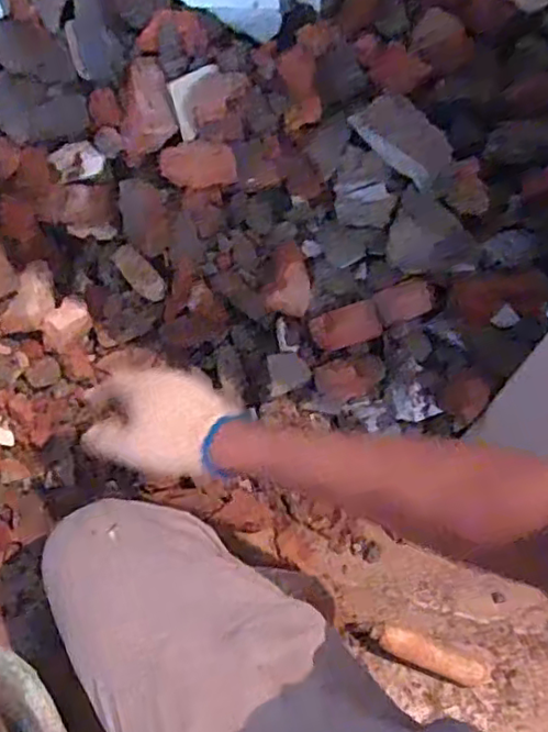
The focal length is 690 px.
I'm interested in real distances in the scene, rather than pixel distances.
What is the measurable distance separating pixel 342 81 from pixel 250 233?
7.13 inches

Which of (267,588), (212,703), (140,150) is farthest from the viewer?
(140,150)

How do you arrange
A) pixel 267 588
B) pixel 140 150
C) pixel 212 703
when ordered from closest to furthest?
pixel 212 703 < pixel 267 588 < pixel 140 150

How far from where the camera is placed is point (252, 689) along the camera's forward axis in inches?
18.25

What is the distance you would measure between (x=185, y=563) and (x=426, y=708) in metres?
0.389

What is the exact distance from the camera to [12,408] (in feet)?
2.609

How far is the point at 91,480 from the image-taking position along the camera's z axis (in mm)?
818

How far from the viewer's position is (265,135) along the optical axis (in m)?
0.790

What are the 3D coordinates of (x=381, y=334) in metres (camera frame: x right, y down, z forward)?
(0.119, -0.033, 0.792)

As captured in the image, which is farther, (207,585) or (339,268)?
(339,268)

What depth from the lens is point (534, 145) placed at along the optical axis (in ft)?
2.654

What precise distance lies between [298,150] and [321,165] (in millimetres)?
33

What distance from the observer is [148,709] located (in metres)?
0.481

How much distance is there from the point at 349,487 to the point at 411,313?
13.50 inches

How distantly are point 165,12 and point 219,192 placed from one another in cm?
18.9

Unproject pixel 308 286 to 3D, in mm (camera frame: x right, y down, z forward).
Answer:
(35, -83, 757)

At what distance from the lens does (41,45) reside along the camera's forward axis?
0.716 meters

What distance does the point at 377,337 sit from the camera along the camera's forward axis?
794mm

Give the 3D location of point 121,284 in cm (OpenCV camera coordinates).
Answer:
(-18.2, -9.6, 81.5)

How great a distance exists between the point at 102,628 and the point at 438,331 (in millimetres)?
468

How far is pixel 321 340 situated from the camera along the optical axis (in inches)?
30.72

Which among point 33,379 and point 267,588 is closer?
point 267,588

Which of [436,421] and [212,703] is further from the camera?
[436,421]
